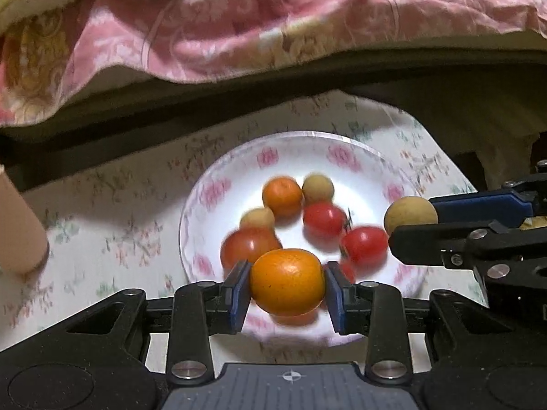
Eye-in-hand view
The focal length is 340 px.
The large orange at x=286, y=278 doesn't move. Which direction in the frame, up or down, does the small yellow-brown fruit at x=318, y=188 have to travel to reach it?
Answer:
Down
Which way along the image's horizontal axis does the tangerine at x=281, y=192 need to go to meet the floral plate at x=366, y=182? Reply with left or right.
Answer:
Right
Relative to the photo, should the tangerine be pushed down or up so it arrives at the large orange at x=286, y=278?
Answer:
Down
Based on the photo, is the tangerine narrow enough to grip with fingers that open to 2 cm?
Answer:
No
If the gripper picked up the large orange at x=286, y=278, would it bring it closer to the camera or farther from the camera to place it at the tangerine?
Answer:
Farther
